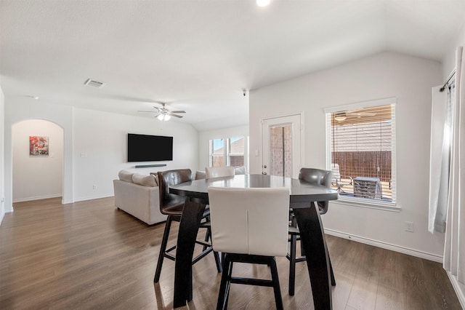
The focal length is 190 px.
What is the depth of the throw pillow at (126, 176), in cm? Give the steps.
Opposite edges: (118, 173), (133, 173)
True size ≈ 33.9 cm
Apparent size = 133 - 118 = 15 px
Distance = focal length · true size / apparent size = 190 · 33.9 / 15 = 429.4 cm
